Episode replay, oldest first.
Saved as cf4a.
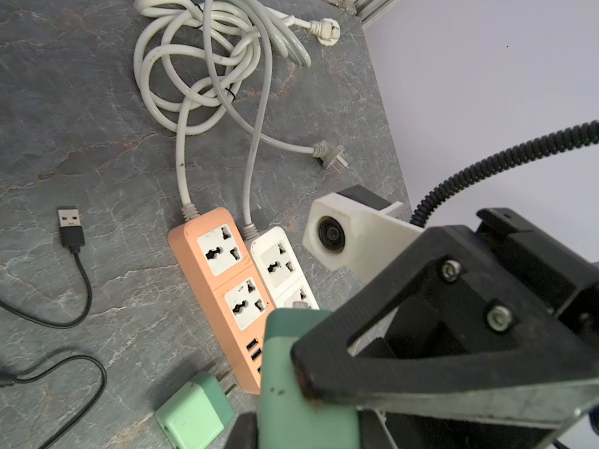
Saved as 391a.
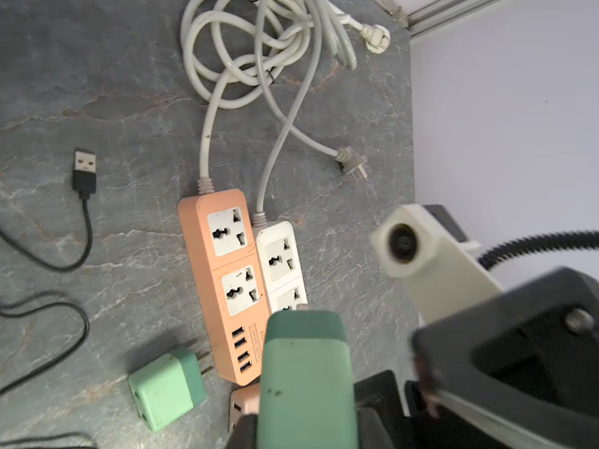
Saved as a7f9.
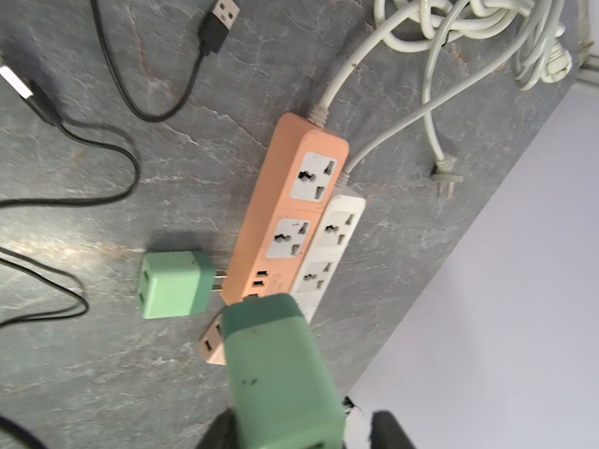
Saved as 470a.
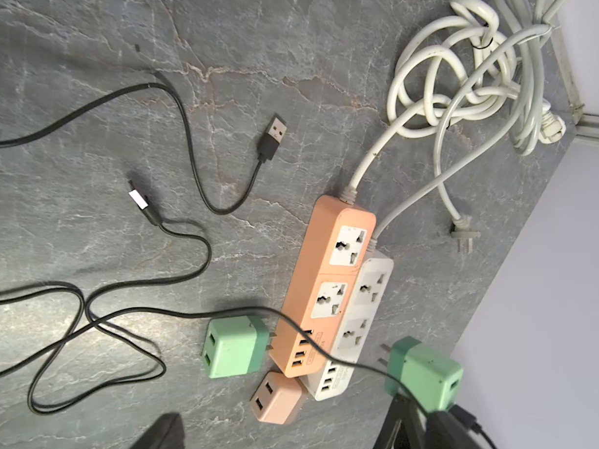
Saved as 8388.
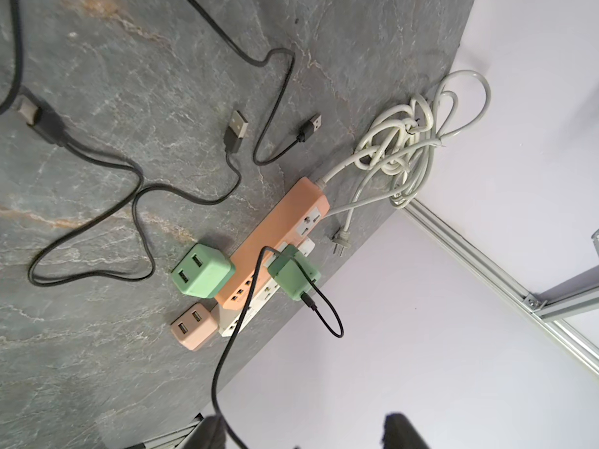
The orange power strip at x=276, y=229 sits 35 cm from the camera.
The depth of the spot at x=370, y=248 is 85 cm.
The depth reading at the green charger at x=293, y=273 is 36 cm.
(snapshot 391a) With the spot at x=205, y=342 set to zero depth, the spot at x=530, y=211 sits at 25 cm.
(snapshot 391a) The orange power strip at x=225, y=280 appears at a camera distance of 27 cm.
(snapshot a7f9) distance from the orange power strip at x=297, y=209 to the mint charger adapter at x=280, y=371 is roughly 18 cm
